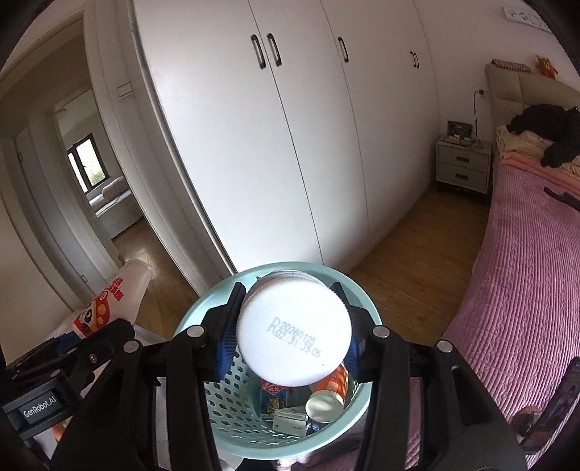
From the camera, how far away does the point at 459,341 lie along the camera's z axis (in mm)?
297

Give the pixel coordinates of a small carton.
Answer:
[274,397]

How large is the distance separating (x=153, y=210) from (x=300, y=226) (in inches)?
29.41

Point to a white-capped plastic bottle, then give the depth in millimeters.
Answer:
[295,332], 76 millimeters

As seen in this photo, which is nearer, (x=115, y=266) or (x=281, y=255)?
(x=281, y=255)

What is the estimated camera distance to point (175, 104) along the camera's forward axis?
16.86 inches

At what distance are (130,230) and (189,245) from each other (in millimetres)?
2660

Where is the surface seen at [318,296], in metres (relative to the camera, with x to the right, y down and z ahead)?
(0.011, 0.022, 0.078)

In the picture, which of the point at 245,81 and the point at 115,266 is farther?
the point at 115,266

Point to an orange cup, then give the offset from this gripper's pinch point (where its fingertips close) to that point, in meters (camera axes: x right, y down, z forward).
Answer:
(328, 393), offset (0.050, 0.168, 0.103)

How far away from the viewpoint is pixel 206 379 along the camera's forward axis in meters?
0.063

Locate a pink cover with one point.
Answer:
[526, 290]

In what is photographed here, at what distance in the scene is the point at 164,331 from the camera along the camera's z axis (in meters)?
1.179

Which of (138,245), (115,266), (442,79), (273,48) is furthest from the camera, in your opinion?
(138,245)

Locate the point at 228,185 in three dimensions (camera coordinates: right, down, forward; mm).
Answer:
(-167, -136, 597)

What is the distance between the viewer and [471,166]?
3.838ft

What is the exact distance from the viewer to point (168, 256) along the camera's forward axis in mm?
1949

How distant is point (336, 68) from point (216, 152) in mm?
584

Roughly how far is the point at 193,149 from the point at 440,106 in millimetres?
1962

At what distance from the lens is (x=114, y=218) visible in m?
2.808

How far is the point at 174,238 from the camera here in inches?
43.18

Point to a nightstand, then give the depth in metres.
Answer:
(462, 163), 1.222 metres
